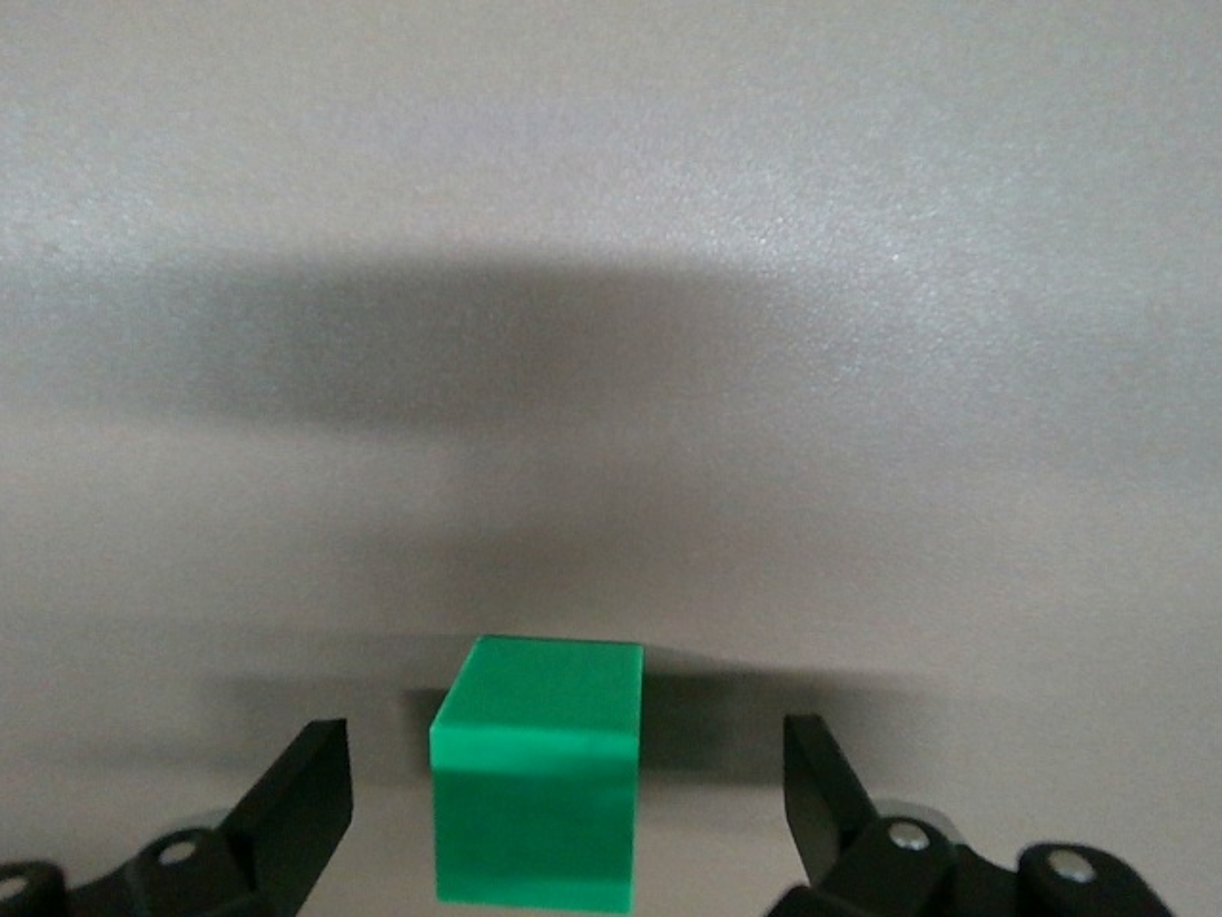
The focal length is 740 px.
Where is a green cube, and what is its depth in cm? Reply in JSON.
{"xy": [537, 726], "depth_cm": 12.2}
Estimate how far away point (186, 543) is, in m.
0.15
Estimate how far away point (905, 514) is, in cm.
13.9
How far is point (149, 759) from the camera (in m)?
0.16
